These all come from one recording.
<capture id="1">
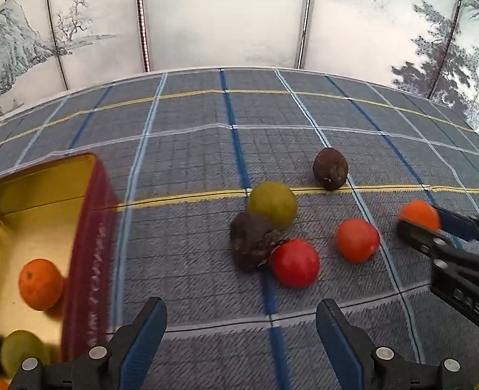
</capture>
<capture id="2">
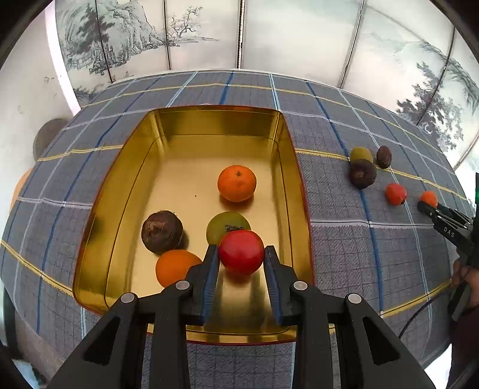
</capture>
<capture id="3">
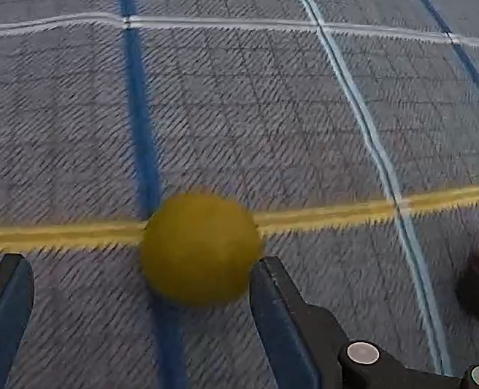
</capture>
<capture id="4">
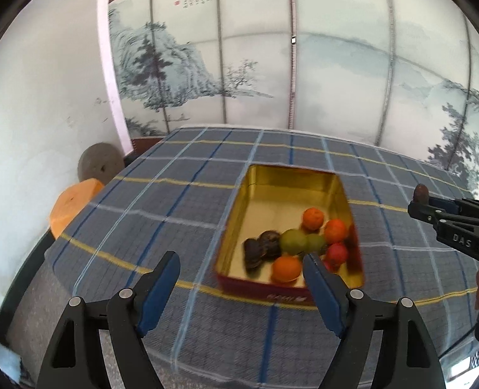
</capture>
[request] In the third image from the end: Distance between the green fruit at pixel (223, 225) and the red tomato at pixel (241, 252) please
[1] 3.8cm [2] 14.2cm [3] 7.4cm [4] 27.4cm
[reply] 1
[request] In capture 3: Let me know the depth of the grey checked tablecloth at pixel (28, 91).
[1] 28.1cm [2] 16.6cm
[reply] 2
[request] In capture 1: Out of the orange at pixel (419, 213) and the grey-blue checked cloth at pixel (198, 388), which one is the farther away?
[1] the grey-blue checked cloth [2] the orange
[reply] 2
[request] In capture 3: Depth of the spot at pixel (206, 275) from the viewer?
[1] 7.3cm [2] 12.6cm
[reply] 2
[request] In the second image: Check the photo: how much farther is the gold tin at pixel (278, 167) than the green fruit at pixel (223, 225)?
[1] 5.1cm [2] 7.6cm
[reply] 2
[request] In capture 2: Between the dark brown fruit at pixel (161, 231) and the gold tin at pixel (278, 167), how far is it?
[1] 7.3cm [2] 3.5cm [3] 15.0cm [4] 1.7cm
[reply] 3
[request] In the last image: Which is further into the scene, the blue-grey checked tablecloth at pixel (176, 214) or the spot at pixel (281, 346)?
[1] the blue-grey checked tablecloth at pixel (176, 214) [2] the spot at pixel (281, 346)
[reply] 1
